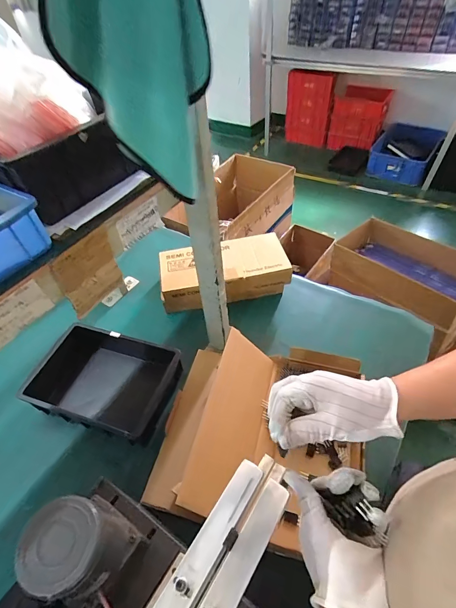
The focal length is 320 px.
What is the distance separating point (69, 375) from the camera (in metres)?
0.795

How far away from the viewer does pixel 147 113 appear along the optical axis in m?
0.336

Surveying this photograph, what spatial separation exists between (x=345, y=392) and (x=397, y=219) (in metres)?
2.529

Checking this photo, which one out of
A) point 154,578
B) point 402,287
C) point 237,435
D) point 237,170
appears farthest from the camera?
point 237,170

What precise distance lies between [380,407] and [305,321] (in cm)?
54.5

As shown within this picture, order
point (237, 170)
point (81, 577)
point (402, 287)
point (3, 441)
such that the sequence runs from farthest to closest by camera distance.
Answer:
point (237, 170)
point (402, 287)
point (3, 441)
point (81, 577)

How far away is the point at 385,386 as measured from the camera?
342 millimetres

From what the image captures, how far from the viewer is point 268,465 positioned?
338mm

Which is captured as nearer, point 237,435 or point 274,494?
point 274,494

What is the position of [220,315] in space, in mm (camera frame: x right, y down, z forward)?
(-16, 26, 705)

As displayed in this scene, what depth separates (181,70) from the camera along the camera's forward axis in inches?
12.24

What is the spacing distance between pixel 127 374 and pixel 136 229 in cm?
43.8

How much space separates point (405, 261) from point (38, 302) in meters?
1.324

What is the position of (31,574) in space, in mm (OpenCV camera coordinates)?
(-171, 236, 282)

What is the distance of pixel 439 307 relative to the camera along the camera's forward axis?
3.611 ft

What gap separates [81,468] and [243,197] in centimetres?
167.6

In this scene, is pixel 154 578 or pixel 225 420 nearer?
pixel 154 578

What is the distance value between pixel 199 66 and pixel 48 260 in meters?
0.257

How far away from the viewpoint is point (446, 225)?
2.353m

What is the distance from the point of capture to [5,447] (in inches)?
31.19

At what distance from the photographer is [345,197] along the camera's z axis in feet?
8.640

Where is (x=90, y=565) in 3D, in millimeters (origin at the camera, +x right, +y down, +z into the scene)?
(-125, 239, 296)

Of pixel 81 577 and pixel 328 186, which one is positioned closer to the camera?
pixel 81 577
